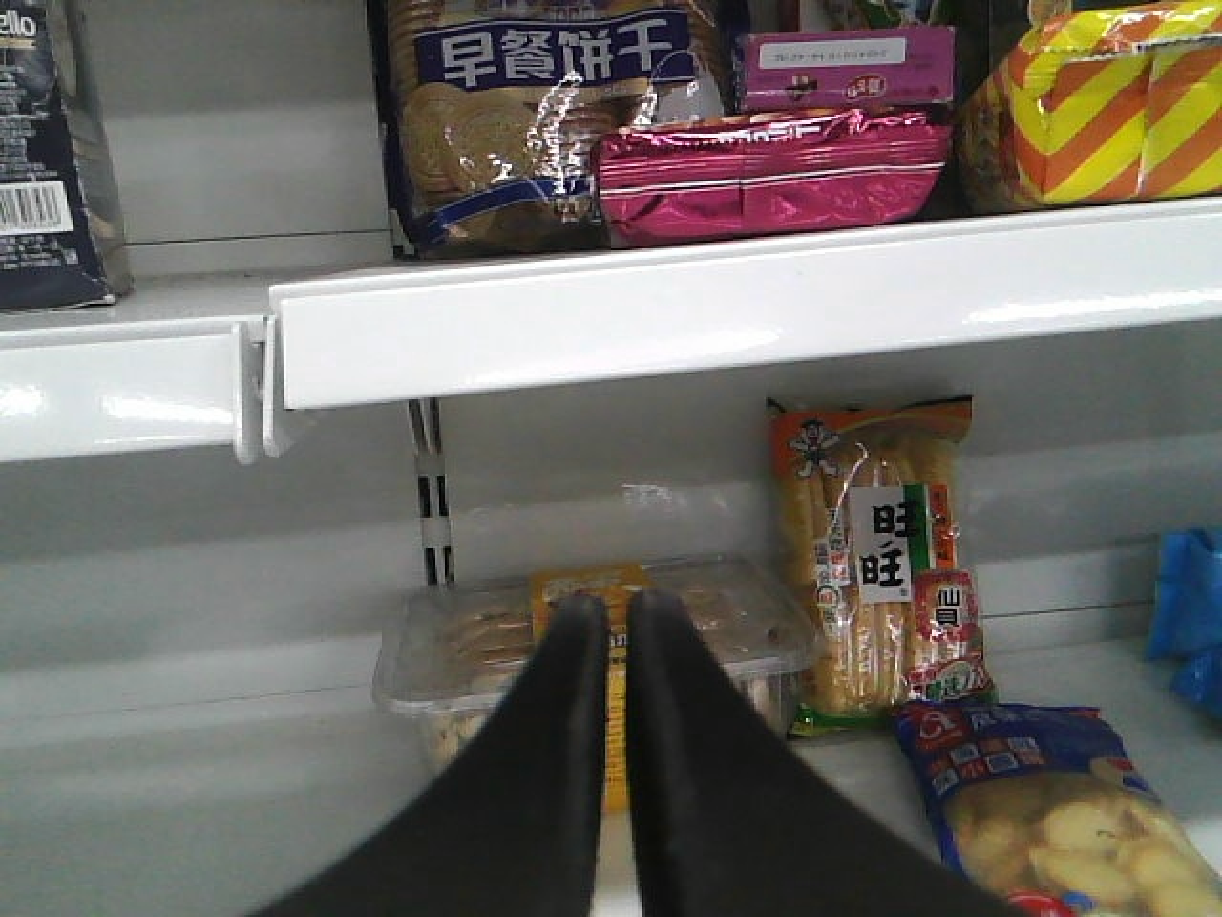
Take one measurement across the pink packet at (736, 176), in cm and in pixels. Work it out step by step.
Real span: about 12.2 cm
Opposite edges: (596, 189), (946, 157)
Apparent span = sqrt((946 - 596)^2 + (189 - 157)^2) = 351 px
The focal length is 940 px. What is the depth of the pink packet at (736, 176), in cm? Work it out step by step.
Distance = focal length * real span / apparent span = 940 * 12.2 / 351 = 32.7 cm
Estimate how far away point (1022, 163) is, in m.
0.31
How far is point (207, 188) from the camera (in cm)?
56.1
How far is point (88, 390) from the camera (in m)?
0.24
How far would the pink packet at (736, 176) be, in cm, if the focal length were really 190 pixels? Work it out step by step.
Distance = focal length * real span / apparent span = 190 * 12.2 / 351 = 6.6 cm
